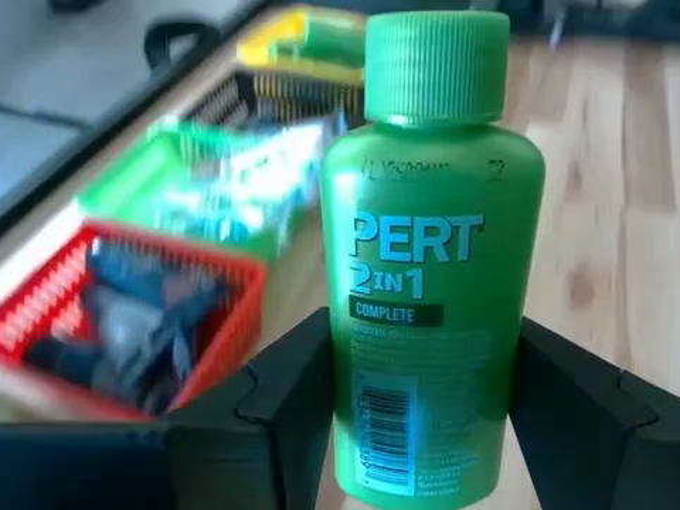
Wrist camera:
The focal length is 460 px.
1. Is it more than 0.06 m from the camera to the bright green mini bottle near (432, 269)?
yes
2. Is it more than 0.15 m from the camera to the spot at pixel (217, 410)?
no
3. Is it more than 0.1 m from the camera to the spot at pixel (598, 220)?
yes
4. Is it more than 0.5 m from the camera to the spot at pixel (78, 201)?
no
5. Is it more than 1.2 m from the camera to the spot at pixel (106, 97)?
yes
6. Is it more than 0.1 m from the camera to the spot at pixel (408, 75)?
no
